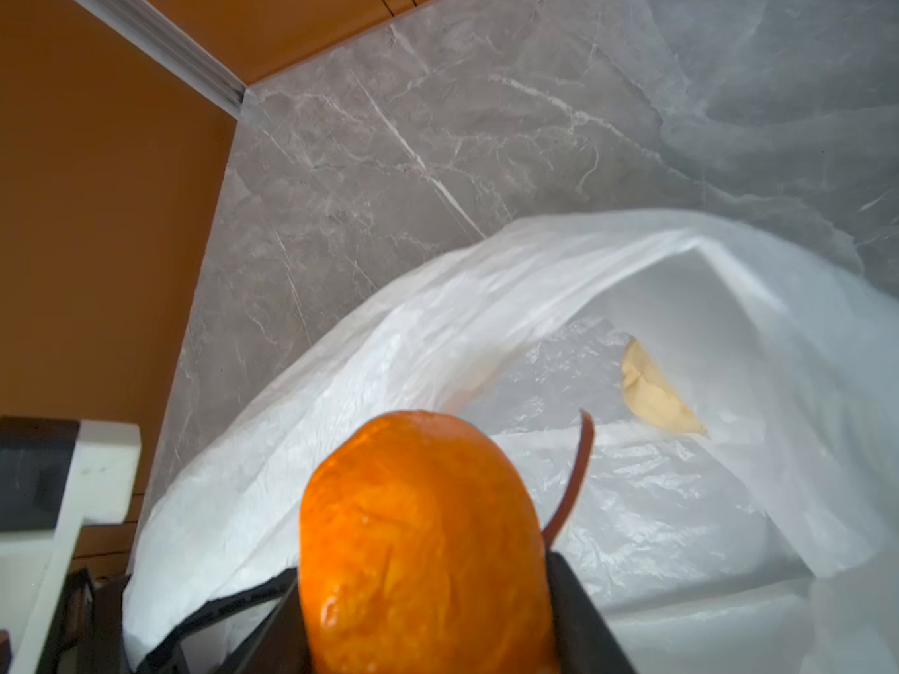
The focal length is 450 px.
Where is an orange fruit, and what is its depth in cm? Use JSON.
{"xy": [425, 600], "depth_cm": 6.6}
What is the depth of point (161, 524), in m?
0.177
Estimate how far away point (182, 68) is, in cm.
70.2
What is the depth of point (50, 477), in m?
0.159
